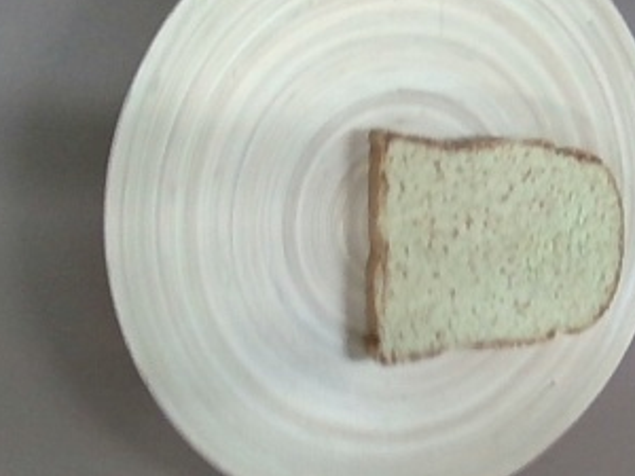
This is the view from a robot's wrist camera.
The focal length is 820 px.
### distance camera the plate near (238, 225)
roughly 397 mm

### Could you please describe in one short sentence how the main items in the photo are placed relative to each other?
A slice of bread is on a round, pale plate, which is on a grey surface.

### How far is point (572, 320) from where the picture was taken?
roughly 441 mm

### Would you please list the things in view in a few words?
Bread slice, round plate, grey surface.

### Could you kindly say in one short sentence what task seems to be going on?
It seems to be picking up or placing a slice of bread, though the photo alone doesn't show which.

